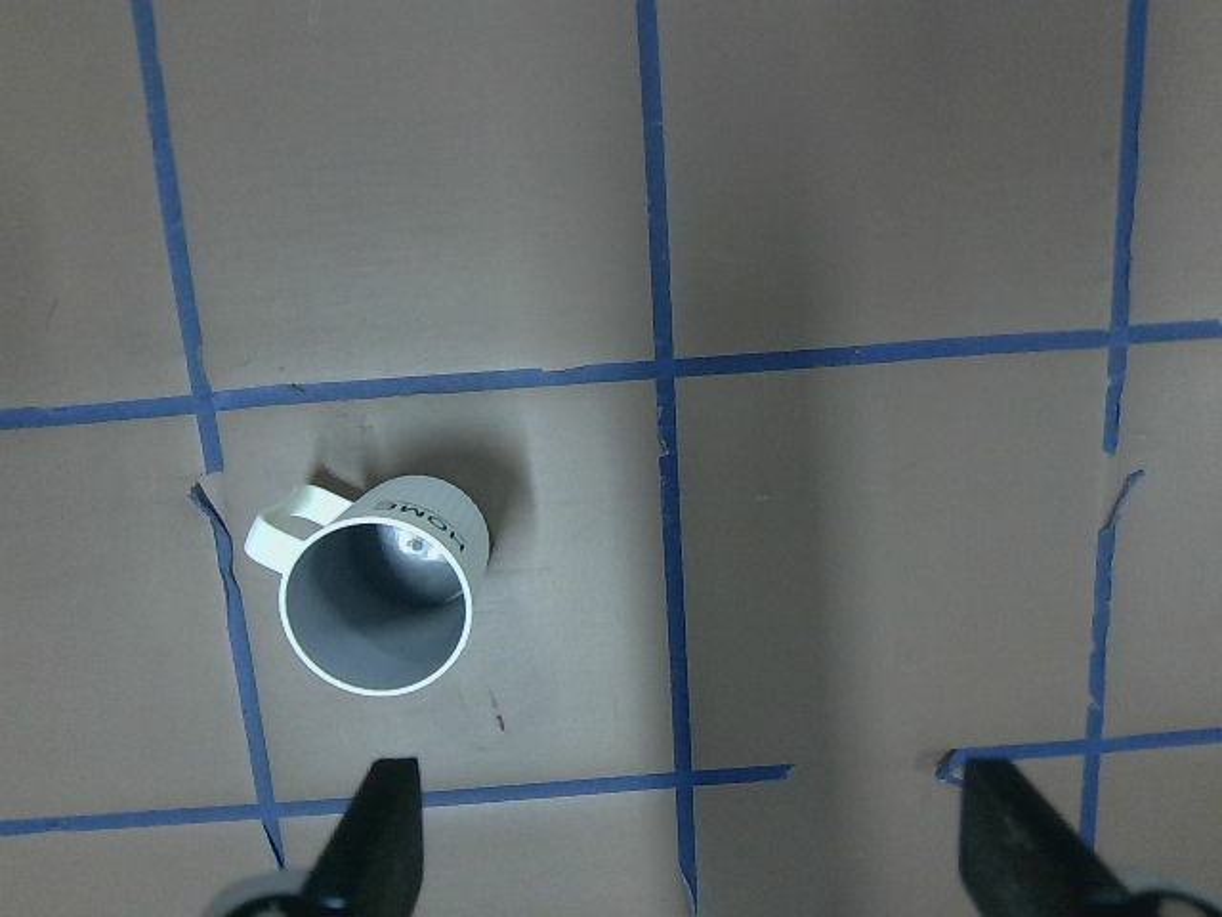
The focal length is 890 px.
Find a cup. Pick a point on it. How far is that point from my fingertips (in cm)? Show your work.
Where the fingertips would meet: pixel (684, 779), depth ≈ 16.0 cm
Cup: pixel (379, 587), depth ≈ 47.6 cm
Forward = object depth − fingertip depth = 47.6 − 16.0 = 31.6 cm
Right of the fingertips ≈ -14.0 cm
Down from the fingertips ≈ 1.0 cm
Total distance = √(forward² + right² + down²) = √(31.6² + (-14.0)² + 1.0²) = 34.6 cm
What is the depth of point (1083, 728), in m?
0.514
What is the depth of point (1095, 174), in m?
0.448
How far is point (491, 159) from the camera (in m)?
0.439
